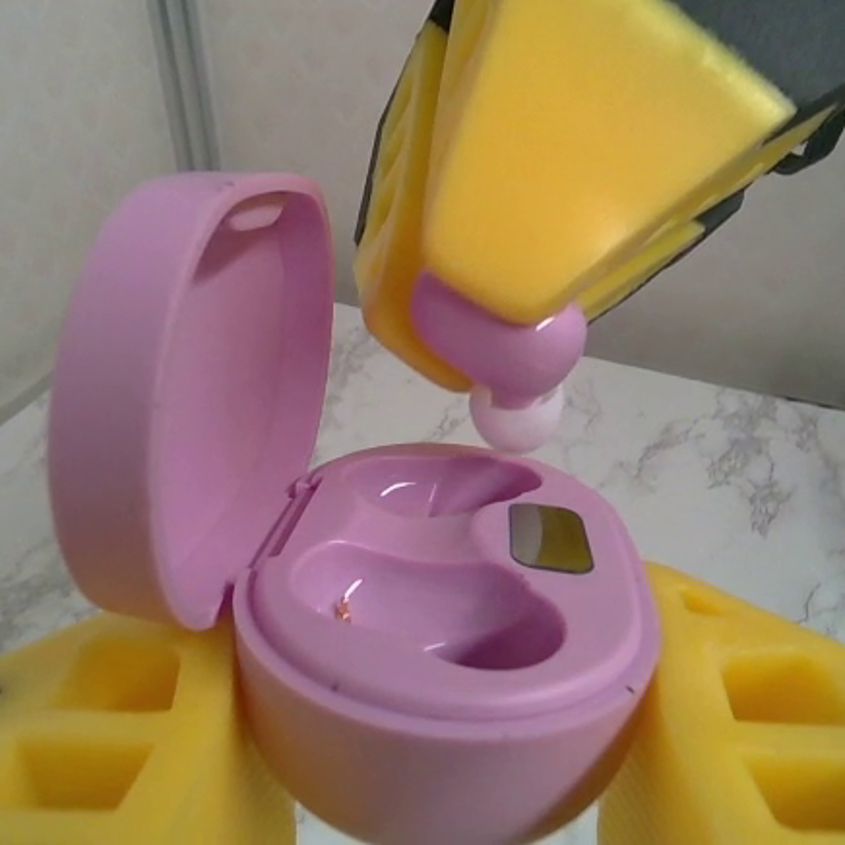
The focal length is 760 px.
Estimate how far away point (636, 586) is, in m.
0.07
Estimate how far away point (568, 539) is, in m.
0.08
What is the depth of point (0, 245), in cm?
63.2
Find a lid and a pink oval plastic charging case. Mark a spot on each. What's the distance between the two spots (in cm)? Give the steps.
Lid: at (196, 340), depth ≈ 7.7 cm
Pink oval plastic charging case: at (440, 607), depth ≈ 7.2 cm
Difference in the image plane ≈ 3.6 cm
Depth difference = 7.7 − 7.2 = 0.5 cm
Straight-line distance = √(difference in the image plane² + depth difference²) = √(3.6² + 0.5²) = 3.6 cm
